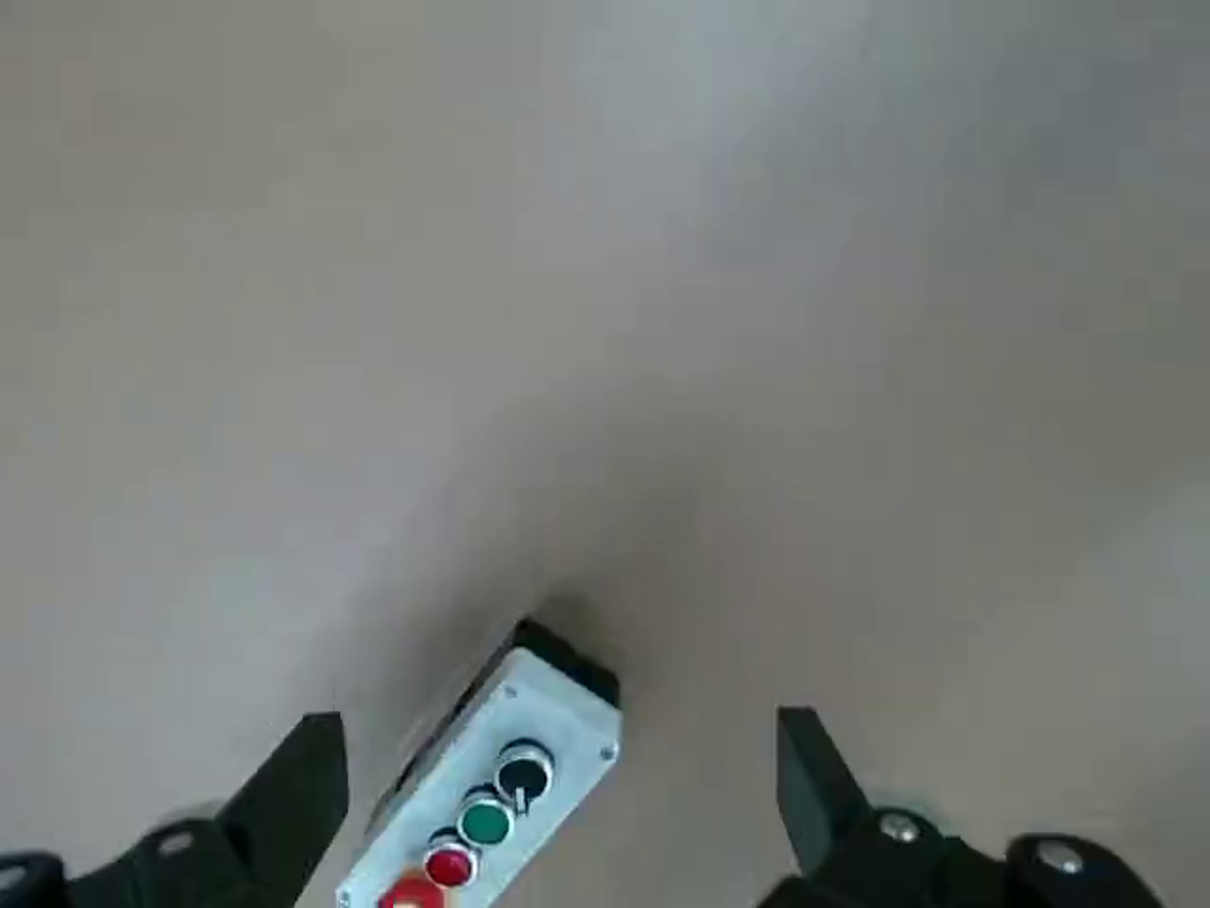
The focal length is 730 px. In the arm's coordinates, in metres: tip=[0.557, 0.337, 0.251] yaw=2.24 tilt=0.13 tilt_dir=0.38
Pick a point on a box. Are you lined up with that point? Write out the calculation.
Box: pixel (496, 776)
Where the gripper would land: (609, 452)
Offset right in the image: about -0.054 m
Offset up in the image: about -0.144 m
Image right, in the arm's axes = (cos(yaw), sin(yaw)) = (cos(2.24), sin(2.24)) = (-0.620, 0.784)
Image up, in the arm's axes = (-sin(yaw), cos(yaw)) = (-0.784, -0.620)
Move = offset right * image right + offset up * image up = -0.054 * (-0.620, 0.784) + (-0.144) * (-0.784, -0.620) = (0.146, 0.047) m
Target = tip + move = (0.557, 0.337) + (0.146, 0.047) = (0.703, 0.384) m
Distance to move = sqrt(0.146^2 + 0.047^2) = 0.153 m
Lined up (within 0.02 m)? 0.153 >= 0.02, so no
